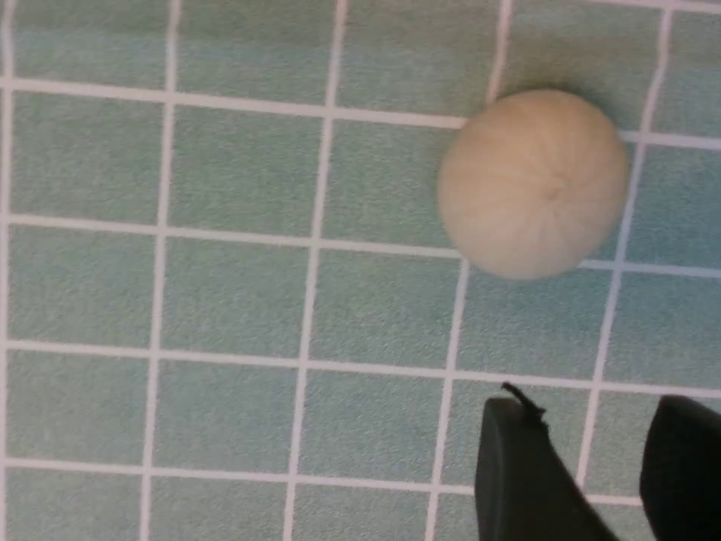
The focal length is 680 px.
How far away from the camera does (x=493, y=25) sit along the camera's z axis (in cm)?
20.4

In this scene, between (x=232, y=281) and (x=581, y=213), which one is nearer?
(x=581, y=213)

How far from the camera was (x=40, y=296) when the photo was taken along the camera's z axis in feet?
0.684

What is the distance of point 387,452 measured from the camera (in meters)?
0.224

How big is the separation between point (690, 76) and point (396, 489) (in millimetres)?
158

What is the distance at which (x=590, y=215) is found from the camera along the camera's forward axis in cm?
18.3

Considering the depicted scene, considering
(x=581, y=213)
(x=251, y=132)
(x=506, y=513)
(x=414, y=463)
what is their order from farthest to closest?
1. (x=414, y=463)
2. (x=251, y=132)
3. (x=581, y=213)
4. (x=506, y=513)

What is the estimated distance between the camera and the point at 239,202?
0.208 m

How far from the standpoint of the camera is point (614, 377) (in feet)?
0.735

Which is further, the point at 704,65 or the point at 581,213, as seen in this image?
the point at 704,65

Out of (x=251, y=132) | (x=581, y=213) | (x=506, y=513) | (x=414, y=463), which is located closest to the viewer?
(x=506, y=513)

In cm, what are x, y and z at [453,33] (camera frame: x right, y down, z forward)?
(2.7, -7.0, 20.3)

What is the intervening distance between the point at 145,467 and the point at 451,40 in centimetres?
16.6

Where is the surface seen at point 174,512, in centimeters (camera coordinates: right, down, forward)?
(-6.2, 8.1, 22.3)

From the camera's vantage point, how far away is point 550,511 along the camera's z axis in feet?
0.265

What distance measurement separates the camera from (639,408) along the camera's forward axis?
226 millimetres

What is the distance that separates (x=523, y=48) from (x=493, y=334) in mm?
88

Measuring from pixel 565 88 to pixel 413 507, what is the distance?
0.466ft

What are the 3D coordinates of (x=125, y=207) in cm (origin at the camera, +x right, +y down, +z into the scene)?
(-7.2, -2.0, 20.6)

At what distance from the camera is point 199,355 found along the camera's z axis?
215 millimetres

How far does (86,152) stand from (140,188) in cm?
1.9

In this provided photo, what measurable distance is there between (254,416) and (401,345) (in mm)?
53
